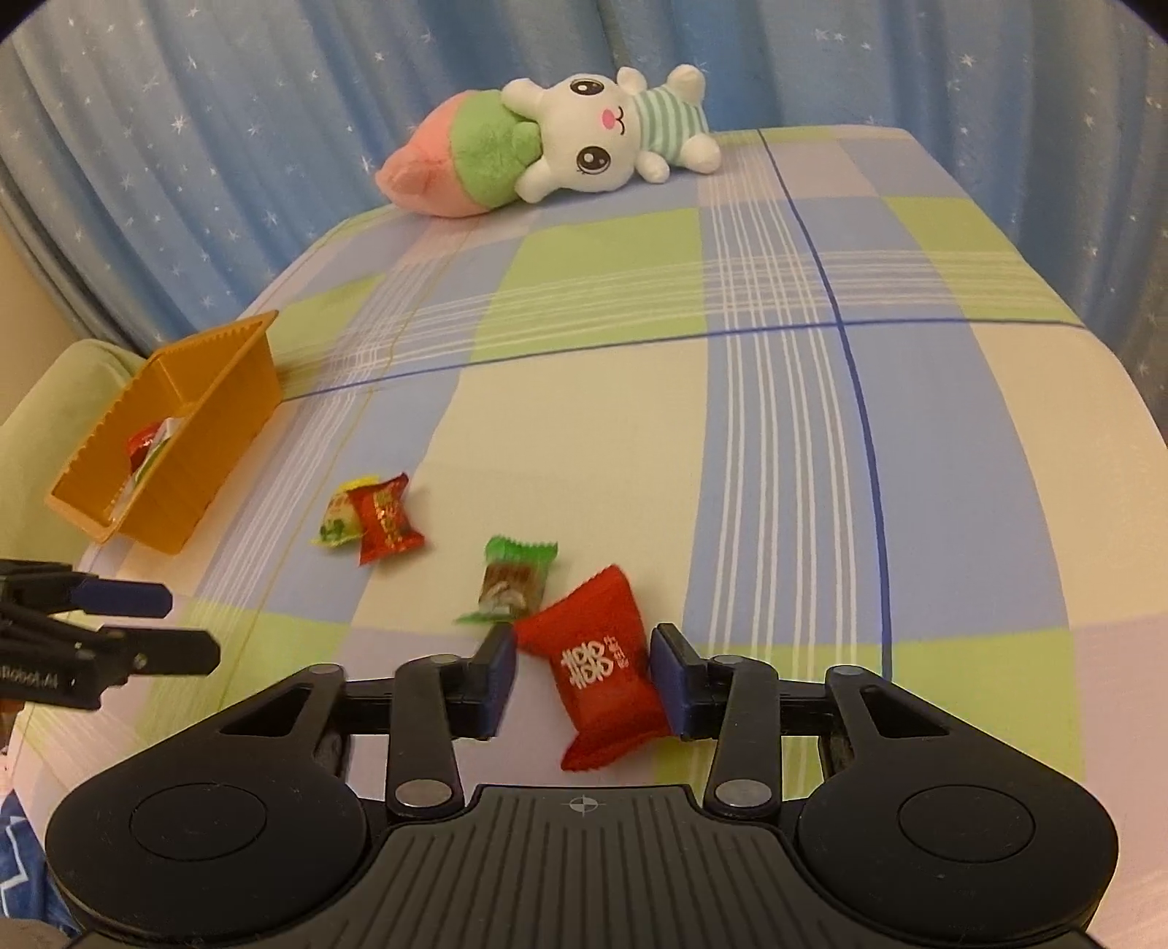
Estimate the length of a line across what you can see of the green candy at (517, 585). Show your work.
True size ≈ 2.4 cm
Endpoints: (484, 575), (543, 593)
Apparent size = sqrt((543 - 484)^2 + (593 - 575)^2) = 62 px
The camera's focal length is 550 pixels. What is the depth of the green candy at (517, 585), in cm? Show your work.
Depth = focal length * true size / apparent size = 550 * 2.4 / 62 = 21.3 cm
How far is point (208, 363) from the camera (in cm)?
41.2
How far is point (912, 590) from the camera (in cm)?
16.7
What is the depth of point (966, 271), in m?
0.254
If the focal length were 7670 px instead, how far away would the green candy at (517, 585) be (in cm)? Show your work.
Depth = focal length * true size / apparent size = 7670 * 2.4 / 62 = 296.9 cm
